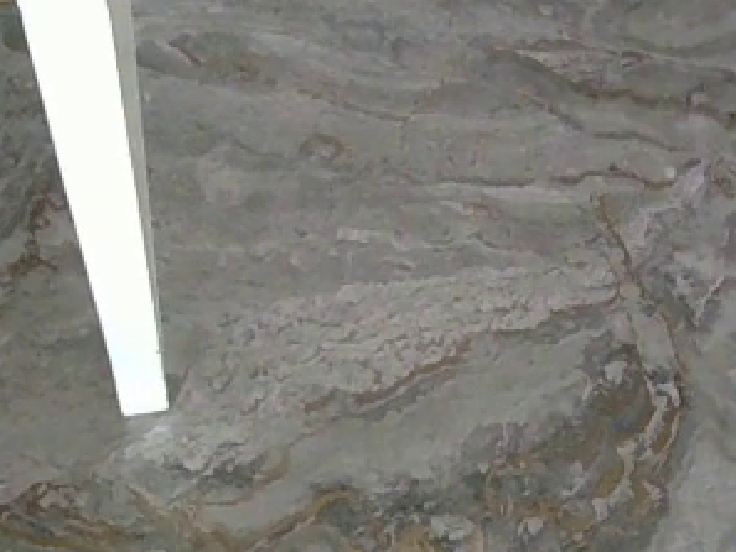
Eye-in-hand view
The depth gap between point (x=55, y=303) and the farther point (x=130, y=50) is 0.046 metres.
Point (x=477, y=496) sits 0.270 metres from the camera.
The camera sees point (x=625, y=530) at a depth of 0.269 metres.
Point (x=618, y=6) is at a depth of 0.384 metres.
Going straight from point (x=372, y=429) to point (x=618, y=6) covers 0.213 metres.
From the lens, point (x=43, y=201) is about 0.304 metres away.
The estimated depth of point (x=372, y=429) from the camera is 0.277 metres.
